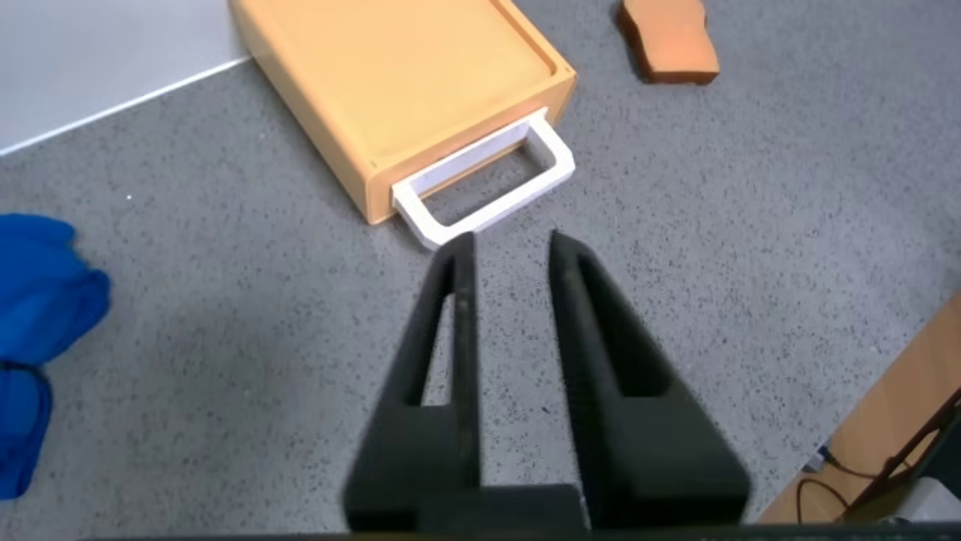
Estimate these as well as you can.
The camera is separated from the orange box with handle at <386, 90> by 36 cm.
